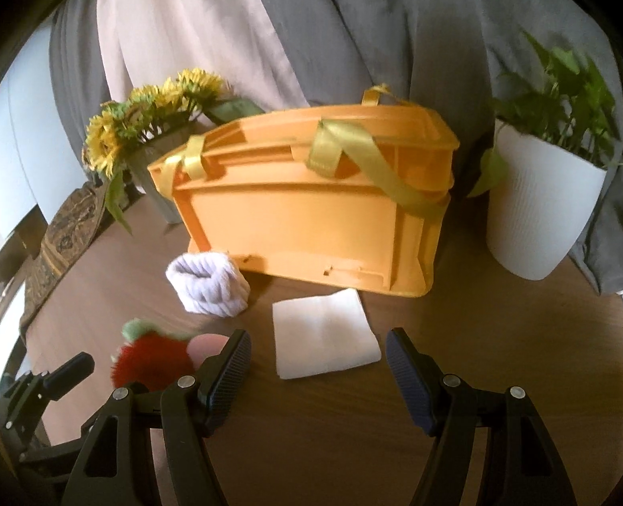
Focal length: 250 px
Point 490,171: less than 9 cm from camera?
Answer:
no
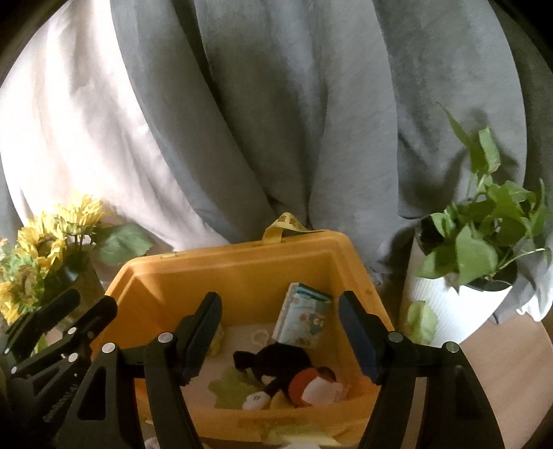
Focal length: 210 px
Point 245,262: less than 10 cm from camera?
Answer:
no
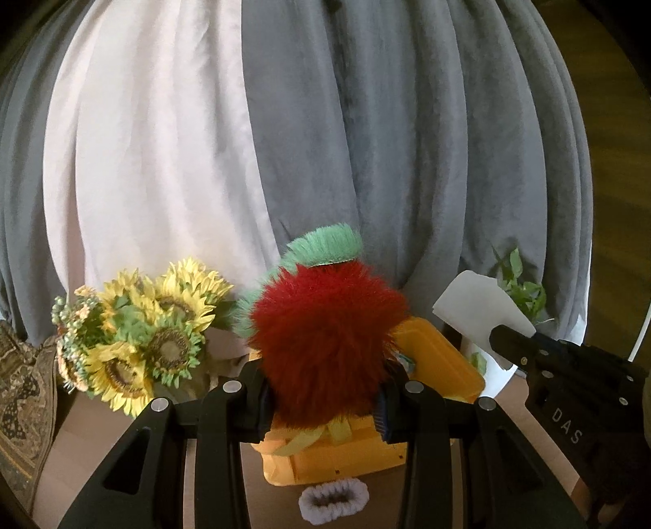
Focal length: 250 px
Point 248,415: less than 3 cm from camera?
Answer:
no
